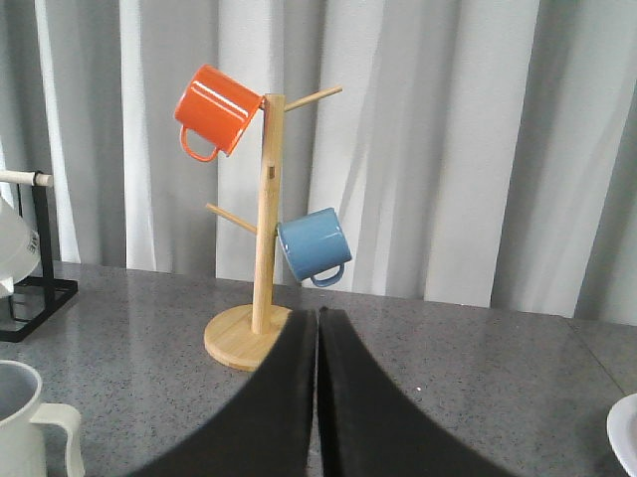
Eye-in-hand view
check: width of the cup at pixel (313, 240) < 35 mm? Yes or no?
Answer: No.
